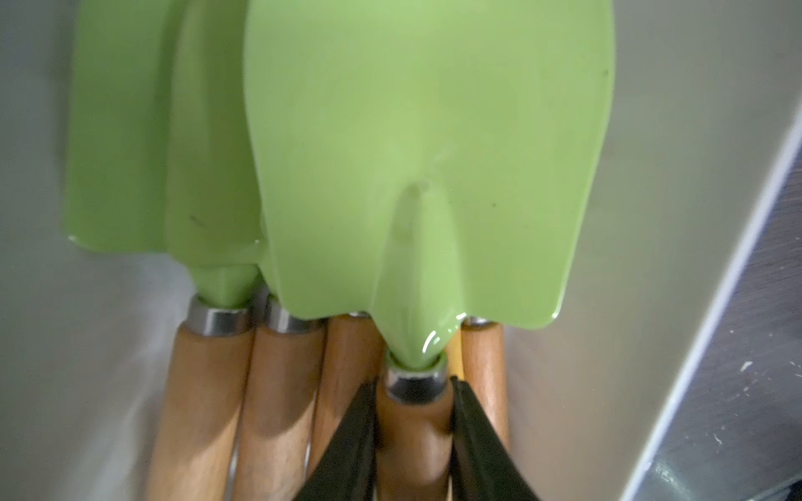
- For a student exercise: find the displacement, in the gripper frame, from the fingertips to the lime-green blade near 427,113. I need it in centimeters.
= right: 0.4, up: 8.4 and back: 0.3
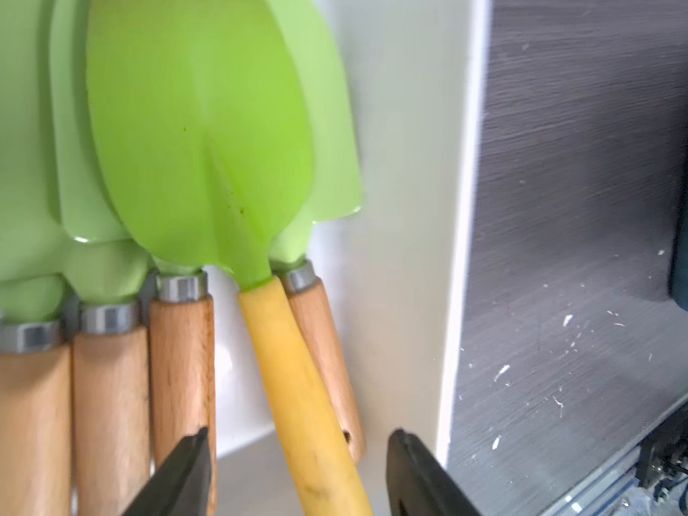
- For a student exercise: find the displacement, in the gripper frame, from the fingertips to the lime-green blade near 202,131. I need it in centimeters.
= left: 2.7, up: 7.0 and forward: 5.0
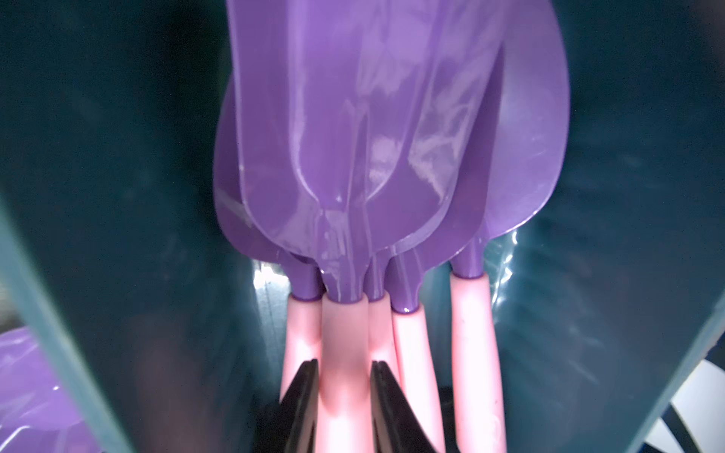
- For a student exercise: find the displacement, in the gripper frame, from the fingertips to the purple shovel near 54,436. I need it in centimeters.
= left: 15.1, down: 5.8 and forward: 0.7
